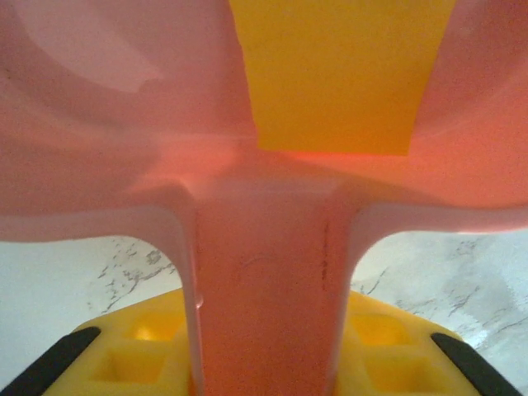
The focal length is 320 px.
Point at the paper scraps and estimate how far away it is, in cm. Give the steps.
Position in the image: (338, 74)
Endpoints: (247, 77), (428, 77)
Size in pixels = 428 - 247 = 181 px
Real size ~ 4.1 cm
Distance from the camera = focal length * real size / size in pixels = 320 * 4.1 / 181 = 7.2 cm
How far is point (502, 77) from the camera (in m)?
0.071
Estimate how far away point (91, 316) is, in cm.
10.8
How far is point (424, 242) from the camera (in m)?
0.103
